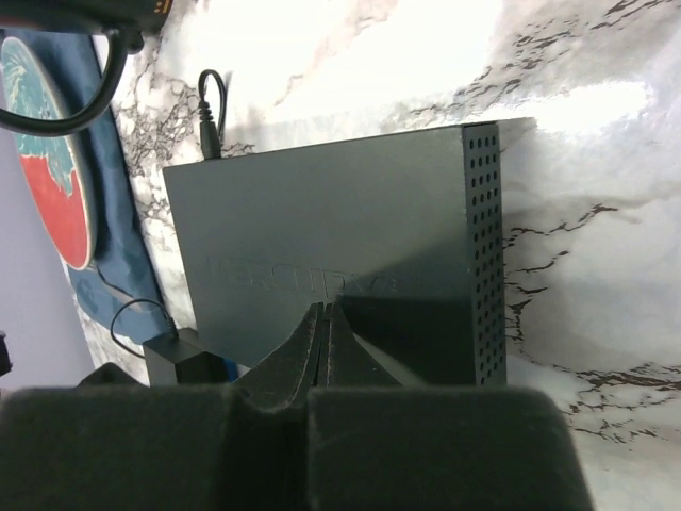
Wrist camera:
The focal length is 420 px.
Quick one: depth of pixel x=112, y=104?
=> 318 mm
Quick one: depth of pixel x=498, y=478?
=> 29 mm
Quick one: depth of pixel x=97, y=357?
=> 621 mm
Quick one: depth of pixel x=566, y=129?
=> 110 mm
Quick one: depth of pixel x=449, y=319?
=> 119 mm
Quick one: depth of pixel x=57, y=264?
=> 629 mm
